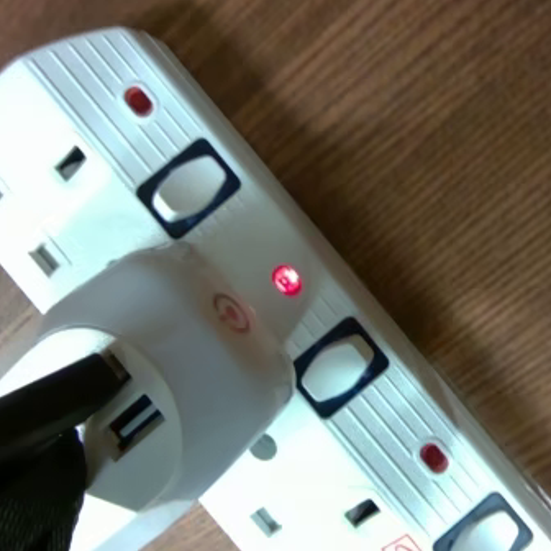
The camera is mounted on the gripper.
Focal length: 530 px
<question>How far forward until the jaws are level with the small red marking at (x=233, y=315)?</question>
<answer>0.016 m.</answer>
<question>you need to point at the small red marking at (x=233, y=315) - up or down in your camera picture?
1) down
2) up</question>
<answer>2) up</answer>
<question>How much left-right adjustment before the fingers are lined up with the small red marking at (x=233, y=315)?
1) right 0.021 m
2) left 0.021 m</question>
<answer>2) left 0.021 m</answer>
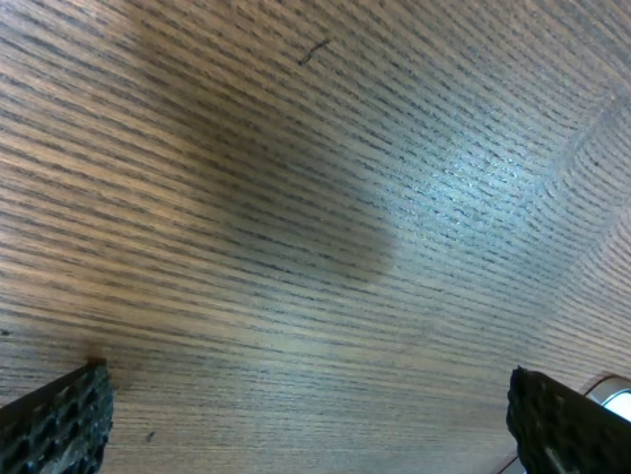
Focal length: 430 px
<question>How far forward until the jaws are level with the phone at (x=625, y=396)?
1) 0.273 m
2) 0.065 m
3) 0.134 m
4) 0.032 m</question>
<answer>2) 0.065 m</answer>
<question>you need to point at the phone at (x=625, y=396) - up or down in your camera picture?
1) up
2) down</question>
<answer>2) down</answer>
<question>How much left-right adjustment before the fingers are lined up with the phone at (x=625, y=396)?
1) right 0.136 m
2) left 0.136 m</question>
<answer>1) right 0.136 m</answer>
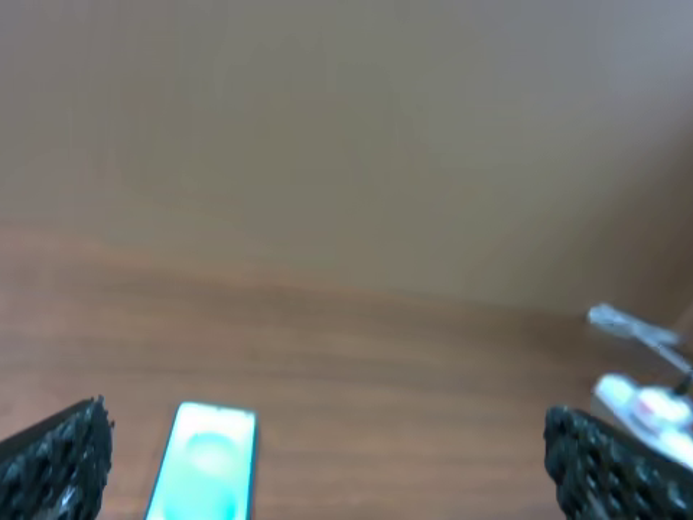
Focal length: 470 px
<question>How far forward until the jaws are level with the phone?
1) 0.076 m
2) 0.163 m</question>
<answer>2) 0.163 m</answer>
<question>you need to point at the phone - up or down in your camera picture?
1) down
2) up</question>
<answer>1) down</answer>
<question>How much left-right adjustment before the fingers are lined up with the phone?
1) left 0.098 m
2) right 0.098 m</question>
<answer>1) left 0.098 m</answer>
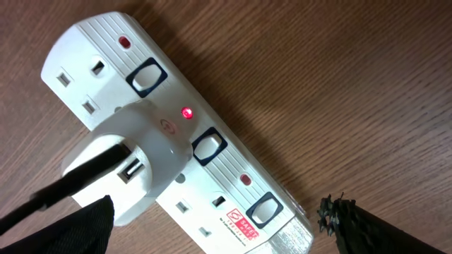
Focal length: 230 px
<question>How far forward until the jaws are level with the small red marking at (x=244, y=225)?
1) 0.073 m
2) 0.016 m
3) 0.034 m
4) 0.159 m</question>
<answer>3) 0.034 m</answer>
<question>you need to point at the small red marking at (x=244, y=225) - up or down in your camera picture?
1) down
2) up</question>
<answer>1) down</answer>
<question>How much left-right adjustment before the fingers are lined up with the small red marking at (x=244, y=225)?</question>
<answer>Right 0.013 m.</answer>
